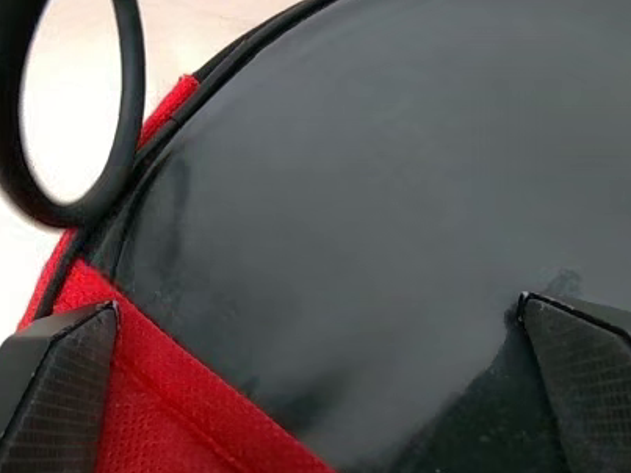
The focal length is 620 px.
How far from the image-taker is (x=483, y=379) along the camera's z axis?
0.100 m

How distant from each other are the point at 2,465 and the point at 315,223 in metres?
0.066

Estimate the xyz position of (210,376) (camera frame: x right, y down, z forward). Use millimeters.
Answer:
(-16, 21, 91)

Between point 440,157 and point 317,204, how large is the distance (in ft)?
0.082

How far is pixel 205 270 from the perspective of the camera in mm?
106

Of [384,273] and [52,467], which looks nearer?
[52,467]

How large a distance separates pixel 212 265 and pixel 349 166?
1.24 inches

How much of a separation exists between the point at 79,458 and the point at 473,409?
0.195 feet

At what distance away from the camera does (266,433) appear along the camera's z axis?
0.087 m

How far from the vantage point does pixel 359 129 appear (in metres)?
0.120

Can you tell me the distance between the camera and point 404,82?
0.409ft

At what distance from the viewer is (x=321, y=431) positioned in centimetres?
9.6

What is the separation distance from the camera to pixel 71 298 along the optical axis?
100 mm

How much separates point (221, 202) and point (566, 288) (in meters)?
0.061

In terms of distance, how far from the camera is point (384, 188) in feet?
0.376

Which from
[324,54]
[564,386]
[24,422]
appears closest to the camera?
[24,422]

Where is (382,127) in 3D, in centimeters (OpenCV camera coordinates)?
(1.2, -2.1, 12.0)

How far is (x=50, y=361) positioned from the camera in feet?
0.233

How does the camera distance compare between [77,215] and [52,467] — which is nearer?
[52,467]

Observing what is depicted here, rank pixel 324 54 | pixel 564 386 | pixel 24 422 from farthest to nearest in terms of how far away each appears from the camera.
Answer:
pixel 324 54 → pixel 564 386 → pixel 24 422

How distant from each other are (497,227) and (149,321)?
0.062m

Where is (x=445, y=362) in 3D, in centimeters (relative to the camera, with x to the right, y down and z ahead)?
(2.1, 2.0, 10.1)
